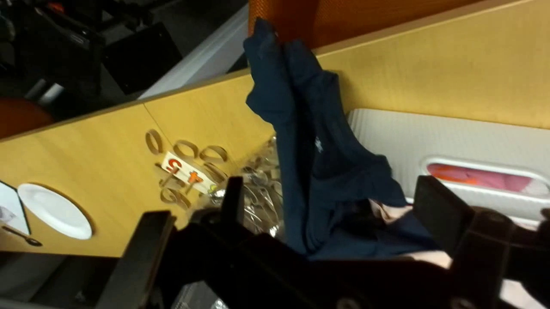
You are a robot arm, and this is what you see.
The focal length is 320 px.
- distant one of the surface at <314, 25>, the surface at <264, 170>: the surface at <314, 25>
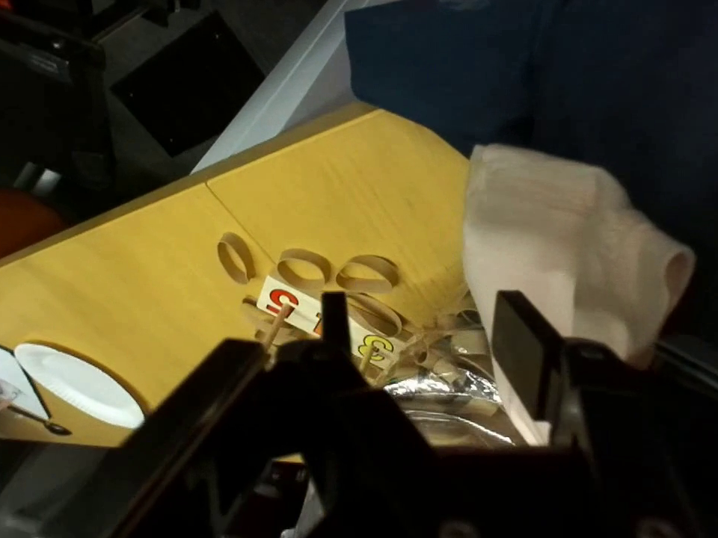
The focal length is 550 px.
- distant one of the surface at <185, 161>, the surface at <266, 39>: the surface at <185, 161>
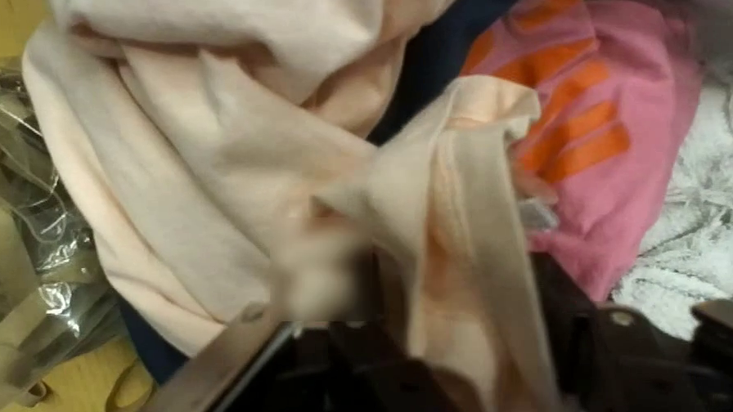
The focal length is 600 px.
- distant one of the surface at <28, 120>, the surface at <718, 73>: the surface at <718, 73>
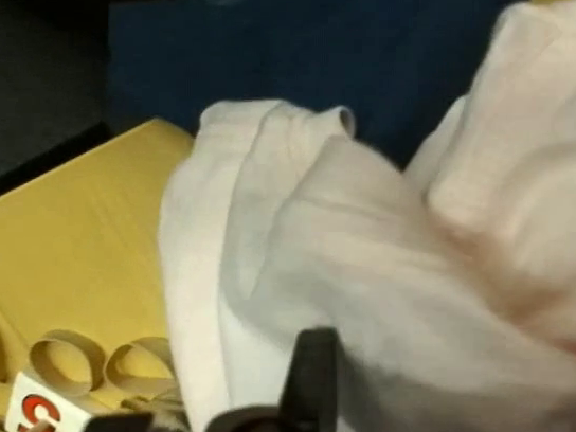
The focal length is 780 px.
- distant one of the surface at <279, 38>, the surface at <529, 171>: the surface at <279, 38>
